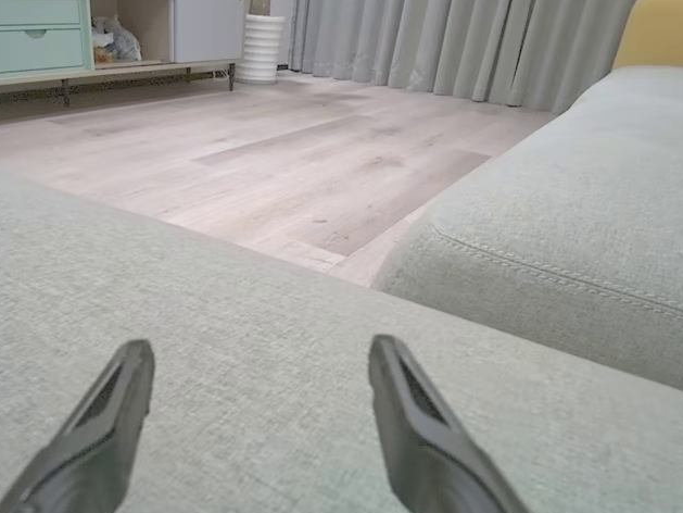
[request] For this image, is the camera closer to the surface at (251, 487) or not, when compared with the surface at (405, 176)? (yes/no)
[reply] yes
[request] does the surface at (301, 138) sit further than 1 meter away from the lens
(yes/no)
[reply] yes
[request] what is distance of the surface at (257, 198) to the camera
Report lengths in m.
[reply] 1.45 meters
